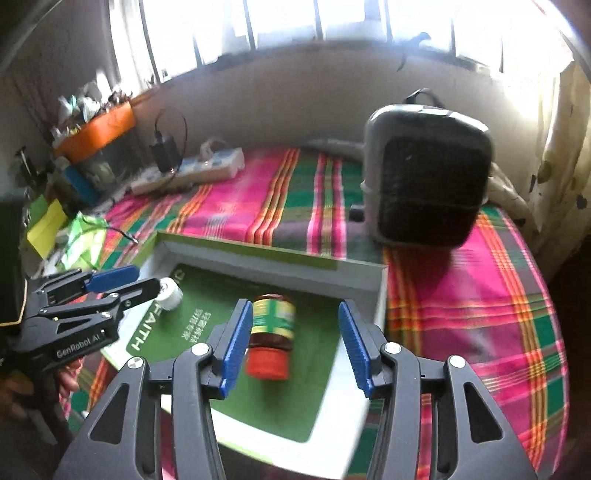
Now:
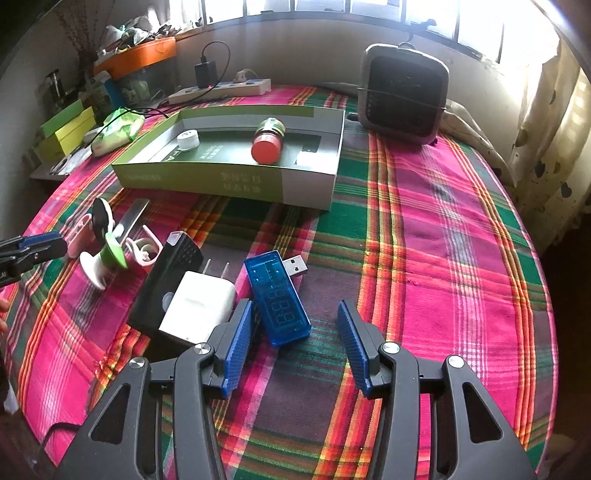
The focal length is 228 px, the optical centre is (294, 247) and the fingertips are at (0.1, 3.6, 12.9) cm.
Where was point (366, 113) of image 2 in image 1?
[380, 227]
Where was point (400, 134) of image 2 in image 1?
[427, 247]
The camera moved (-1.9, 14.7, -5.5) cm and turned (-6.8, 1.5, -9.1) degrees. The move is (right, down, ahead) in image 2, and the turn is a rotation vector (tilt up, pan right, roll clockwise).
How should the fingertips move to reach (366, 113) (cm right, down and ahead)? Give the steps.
In image 1: (380, 227)
Lens distortion: too large to triangulate
Depth by eye ≈ 25.0 cm
Right of the camera ≈ 9.6 cm
Down from the camera ≈ -17.7 cm
Offset = (right, down, depth) - fingertips = (9.6, -17.7, 25.0) - (0.1, 3.6, 12.9) = (9.5, -21.3, 12.1) cm
Would closing now pinch that exact spot? no
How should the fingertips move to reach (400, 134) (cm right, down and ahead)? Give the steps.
In image 1: (427, 247)
Lens distortion: too large to triangulate
Depth by eye ≈ 25.1 cm
Right of the camera ≈ 14.2 cm
Down from the camera ≈ -15.1 cm
Offset = (right, down, depth) - fingertips = (14.2, -15.1, 25.1) - (0.1, 3.6, 12.9) = (14.1, -18.7, 12.2) cm
Would closing now pinch that exact spot? no
